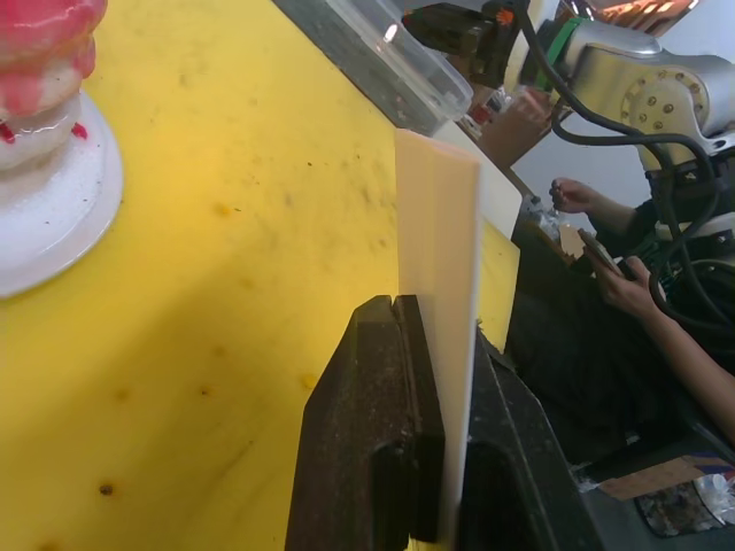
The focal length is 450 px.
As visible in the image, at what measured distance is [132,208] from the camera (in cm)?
16.1

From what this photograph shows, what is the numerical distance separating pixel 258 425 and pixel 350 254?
10.8 centimetres

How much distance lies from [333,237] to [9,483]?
160 millimetres

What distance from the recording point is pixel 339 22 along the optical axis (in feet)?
1.178

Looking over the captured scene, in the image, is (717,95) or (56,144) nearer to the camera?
(56,144)

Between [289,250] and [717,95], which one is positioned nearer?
[289,250]

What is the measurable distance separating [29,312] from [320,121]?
21.5cm

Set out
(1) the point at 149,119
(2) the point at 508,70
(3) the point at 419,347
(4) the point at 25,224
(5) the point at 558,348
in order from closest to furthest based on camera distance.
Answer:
1. (3) the point at 419,347
2. (4) the point at 25,224
3. (1) the point at 149,119
4. (2) the point at 508,70
5. (5) the point at 558,348

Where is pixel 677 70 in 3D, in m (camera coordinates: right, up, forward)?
(0.191, 0.129, 0.280)

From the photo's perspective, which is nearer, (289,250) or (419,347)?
(419,347)

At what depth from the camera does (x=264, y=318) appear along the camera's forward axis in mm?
170

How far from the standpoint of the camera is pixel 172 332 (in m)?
0.143

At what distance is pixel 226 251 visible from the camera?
17.8 centimetres

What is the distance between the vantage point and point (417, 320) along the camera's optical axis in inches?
3.03

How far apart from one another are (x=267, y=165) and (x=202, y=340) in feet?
0.362

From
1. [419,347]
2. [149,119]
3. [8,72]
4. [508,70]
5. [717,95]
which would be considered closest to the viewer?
[419,347]

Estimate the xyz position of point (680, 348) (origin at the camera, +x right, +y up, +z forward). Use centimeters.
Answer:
(54.3, -12.6, 79.1)

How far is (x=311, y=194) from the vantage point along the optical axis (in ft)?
0.784

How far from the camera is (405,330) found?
0.244ft

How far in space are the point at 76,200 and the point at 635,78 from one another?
333 mm

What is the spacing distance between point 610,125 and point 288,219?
245mm

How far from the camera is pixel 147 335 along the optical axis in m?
0.137

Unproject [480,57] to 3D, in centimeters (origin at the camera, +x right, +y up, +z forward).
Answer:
(9.0, 18.1, 37.0)
